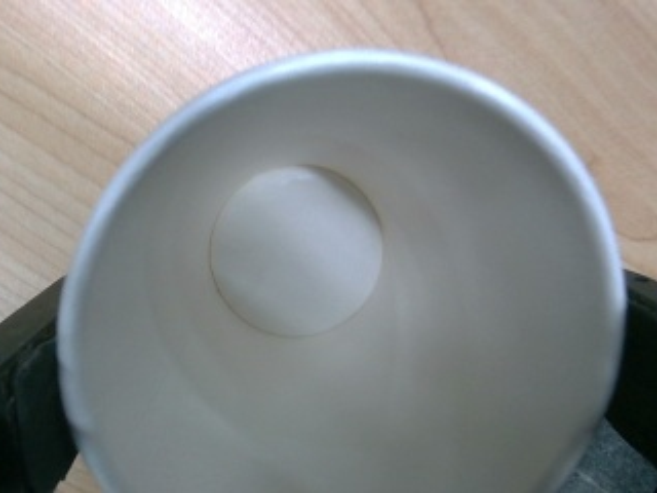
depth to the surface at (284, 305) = 14.4 centimeters
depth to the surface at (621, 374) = 7.3 centimeters
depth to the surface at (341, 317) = 14.8 centimeters
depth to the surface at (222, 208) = 13.0 centimeters
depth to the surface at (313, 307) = 14.6 centimeters
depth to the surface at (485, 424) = 8.6 centimeters
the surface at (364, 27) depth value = 14.6 centimeters
